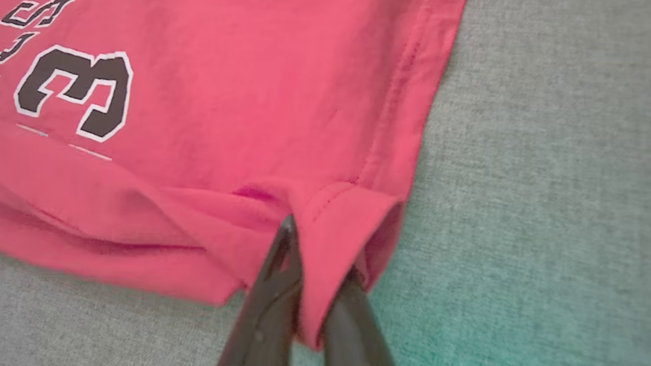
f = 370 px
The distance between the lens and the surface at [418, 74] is 143 millimetres.
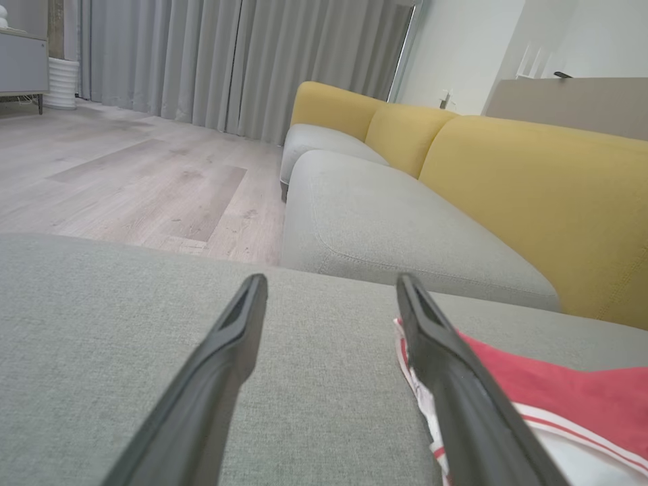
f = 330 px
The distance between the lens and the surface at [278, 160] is 2739 millimetres.
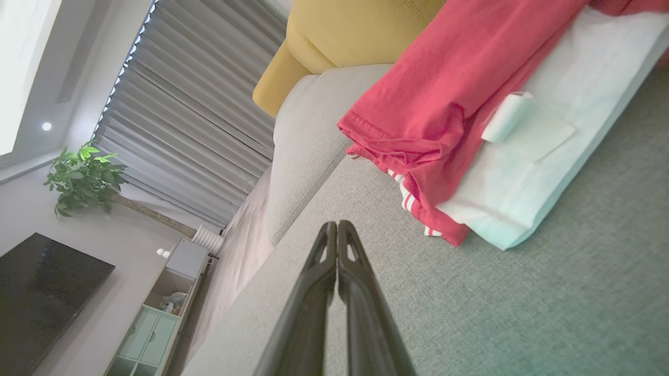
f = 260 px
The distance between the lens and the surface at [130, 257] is 2590 millimetres.
